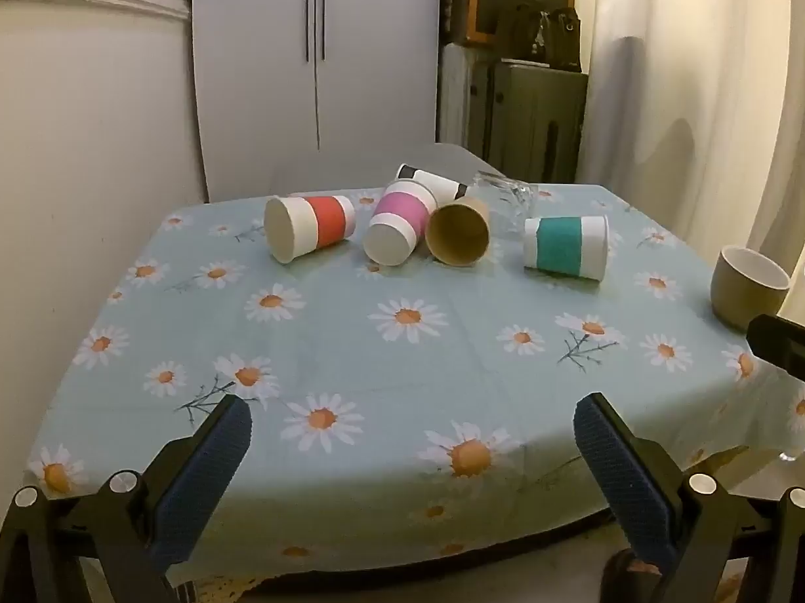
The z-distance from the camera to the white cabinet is 127.3 centimeters.
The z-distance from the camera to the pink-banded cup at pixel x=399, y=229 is 41.3 centimeters.
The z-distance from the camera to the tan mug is 31.5 centimeters.
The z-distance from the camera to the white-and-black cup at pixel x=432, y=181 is 51.2 centimeters.
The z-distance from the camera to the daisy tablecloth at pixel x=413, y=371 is 30.7 centimeters.
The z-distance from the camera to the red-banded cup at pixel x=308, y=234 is 42.4 centimeters.
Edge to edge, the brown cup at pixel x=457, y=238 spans 7.0 centimeters.
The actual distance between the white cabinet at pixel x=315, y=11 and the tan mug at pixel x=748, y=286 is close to 160.7 centimeters.
